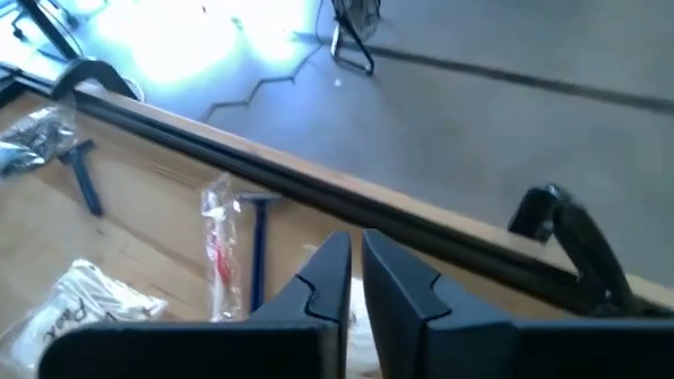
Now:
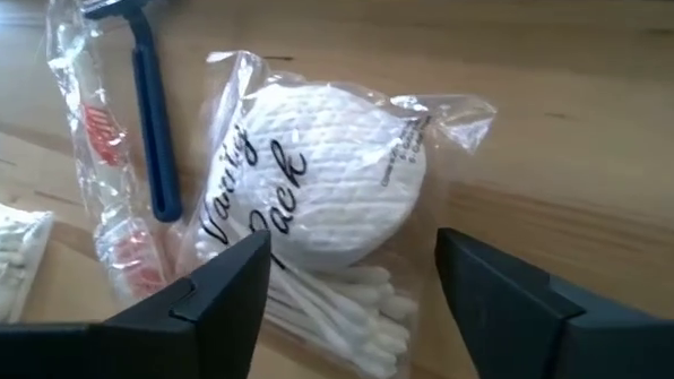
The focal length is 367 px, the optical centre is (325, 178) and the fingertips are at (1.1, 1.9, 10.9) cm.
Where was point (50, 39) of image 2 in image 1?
[205, 199]
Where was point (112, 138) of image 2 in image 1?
[232, 269]
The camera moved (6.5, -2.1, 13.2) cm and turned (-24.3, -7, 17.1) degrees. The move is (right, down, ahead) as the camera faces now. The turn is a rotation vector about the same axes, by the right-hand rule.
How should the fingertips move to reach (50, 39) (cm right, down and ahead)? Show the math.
In image 1: (205, 199)
Lens distortion: small
With the camera's turn undone = (205, 199) rotated by (24.3, 7, -17.1) degrees = (236, 71)
Shift in x = 236 - 50 = 186 px
Pixels from centre = 236 - 325 = -89 px
Depth = (focal length * move right - pixels from centre * move ahead) / shift = (367 * 6.5 - (-89) * 13.2) / 186 = (2385.5 - (-1174.8)) / 186 = 3560.3 / 186 = 19.1 cm
Right of the camera ~ -14.5 cm
Down from the camera ~ -7.4 cm
Offset = (right, down, depth) - fingertips = (-14.5, -7.4, 19.1) - (1.1, 1.9, 10.9) = (-15.6, -9.3, 8.2) cm
Between the fingers? no
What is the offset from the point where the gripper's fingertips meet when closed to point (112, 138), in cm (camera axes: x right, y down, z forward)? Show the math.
In image 1: (232, 269)
Lens distortion: small
With the camera's turn undone = (232, 269) rotated by (24.3, 7, -17.1) degrees = (287, 129)
Shift in x = 287 - 112 = 175 px
Pixels from centre = 287 - 325 = -38 px
Depth = (focal length * move right - pixels from centre * move ahead) / shift = (367 * 6.5 - (-38) * 13.2) / 175 = (2385.5 - (-501.6)) / 175 = 2887.1 / 175 = 16.5 cm
Right of the camera = (x - centre x) * depth / focal length = (112 - 325) * 16.5 / 367 = -9.6 cm
Down from the camera = (y - centre y) * depth / focal length = (138 - 178) * 16.5 / 367 = -1.8 cm
Offset = (right, down, depth) - fingertips = (-9.6, -1.8, 16.5) - (1.1, 1.9, 10.9) = (-10.7, -3.7, 5.6) cm
Between the fingers? no
